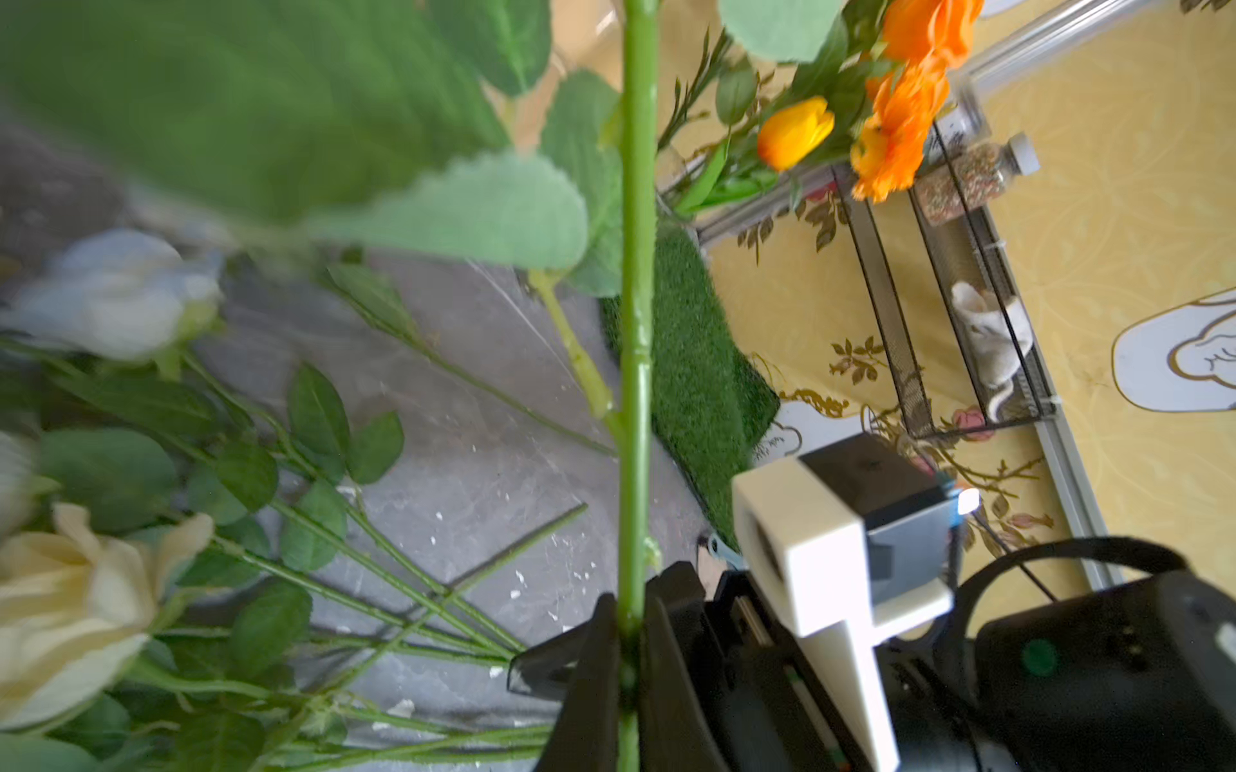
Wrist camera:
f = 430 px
The width of the orange fabric rose at column 886, row 154 is 37 mm.
Of the soft cream bloom at column 118, row 298 and the orange fabric rose at column 886, row 154, the one in front from the camera's view is the soft cream bloom.
